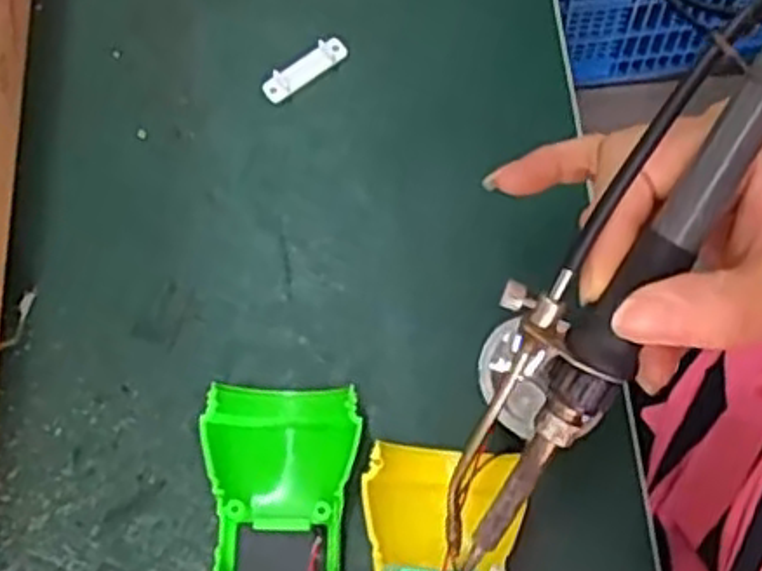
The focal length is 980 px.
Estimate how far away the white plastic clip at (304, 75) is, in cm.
39.2
